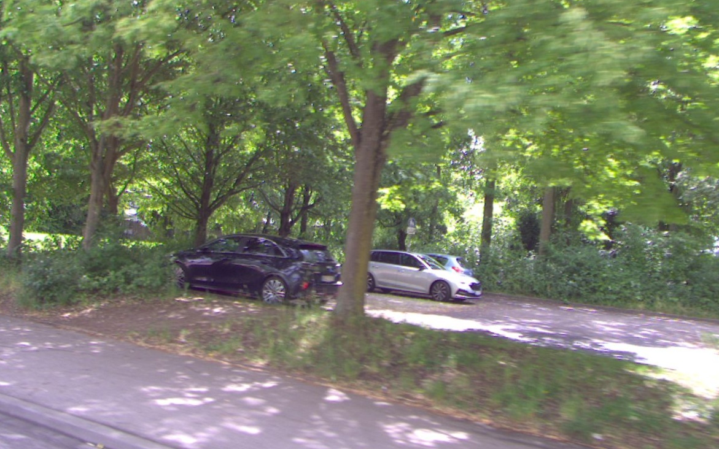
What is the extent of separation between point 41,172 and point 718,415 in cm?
1721

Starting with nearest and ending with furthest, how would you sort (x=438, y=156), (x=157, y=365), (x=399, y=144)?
1. (x=438, y=156)
2. (x=399, y=144)
3. (x=157, y=365)

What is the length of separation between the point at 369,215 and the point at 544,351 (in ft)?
10.4

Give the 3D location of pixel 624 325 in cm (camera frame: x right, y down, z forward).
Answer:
(730, 269, 1672)

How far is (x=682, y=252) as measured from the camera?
2601 centimetres

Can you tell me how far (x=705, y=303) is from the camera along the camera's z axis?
23.5 meters

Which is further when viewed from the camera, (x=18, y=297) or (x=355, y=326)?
(x=18, y=297)

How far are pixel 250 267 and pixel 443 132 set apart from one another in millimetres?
8477

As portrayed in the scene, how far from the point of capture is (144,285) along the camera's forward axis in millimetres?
10675

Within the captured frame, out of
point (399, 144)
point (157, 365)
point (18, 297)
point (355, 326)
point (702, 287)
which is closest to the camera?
point (399, 144)

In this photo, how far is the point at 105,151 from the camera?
39.0 feet

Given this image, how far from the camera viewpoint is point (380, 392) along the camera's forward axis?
684 centimetres

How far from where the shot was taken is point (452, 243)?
31734 millimetres

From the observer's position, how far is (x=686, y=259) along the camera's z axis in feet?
83.9

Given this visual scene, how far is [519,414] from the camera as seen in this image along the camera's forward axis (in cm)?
620

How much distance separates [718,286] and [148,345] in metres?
22.2

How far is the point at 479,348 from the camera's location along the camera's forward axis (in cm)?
851

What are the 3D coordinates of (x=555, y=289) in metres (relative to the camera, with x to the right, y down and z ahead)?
(8.15, 2.62, 25.30)

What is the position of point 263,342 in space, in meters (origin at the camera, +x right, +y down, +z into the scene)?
(-1.33, 1.57, 8.21)

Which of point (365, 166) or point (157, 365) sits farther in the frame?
point (365, 166)

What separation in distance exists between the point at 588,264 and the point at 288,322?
20.1 meters

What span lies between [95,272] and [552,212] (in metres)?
26.9
